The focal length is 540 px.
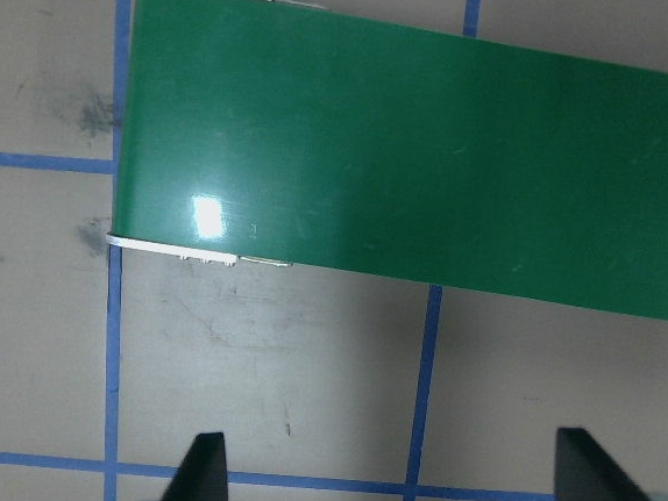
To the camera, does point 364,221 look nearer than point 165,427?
Yes

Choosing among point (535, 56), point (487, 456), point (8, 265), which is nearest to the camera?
point (535, 56)

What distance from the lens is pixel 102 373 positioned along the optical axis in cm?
42.0

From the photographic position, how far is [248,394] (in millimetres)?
424

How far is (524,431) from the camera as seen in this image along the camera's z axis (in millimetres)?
430

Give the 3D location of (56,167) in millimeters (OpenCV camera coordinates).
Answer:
(-201, -60, 394)

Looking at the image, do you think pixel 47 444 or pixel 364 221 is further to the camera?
pixel 47 444

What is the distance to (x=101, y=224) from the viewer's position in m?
0.401

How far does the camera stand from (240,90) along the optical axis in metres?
0.319

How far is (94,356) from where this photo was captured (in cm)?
41.8

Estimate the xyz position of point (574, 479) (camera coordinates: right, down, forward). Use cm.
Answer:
(5.9, 5.7, 13.2)

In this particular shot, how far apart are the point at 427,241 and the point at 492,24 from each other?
0.170 meters

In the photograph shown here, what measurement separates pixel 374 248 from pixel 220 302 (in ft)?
0.465

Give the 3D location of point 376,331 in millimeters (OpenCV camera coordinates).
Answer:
(33, 63, 416)

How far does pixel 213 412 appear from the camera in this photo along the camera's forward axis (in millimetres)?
426

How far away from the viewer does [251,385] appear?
1.386ft

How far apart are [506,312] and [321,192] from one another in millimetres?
184

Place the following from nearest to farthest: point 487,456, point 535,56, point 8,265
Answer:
point 535,56 < point 8,265 < point 487,456

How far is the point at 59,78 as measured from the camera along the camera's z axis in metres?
0.384

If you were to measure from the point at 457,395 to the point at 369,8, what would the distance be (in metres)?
0.298

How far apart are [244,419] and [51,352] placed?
0.156 meters

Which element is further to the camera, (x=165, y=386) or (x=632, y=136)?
(x=165, y=386)

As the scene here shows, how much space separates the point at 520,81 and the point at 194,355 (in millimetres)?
302
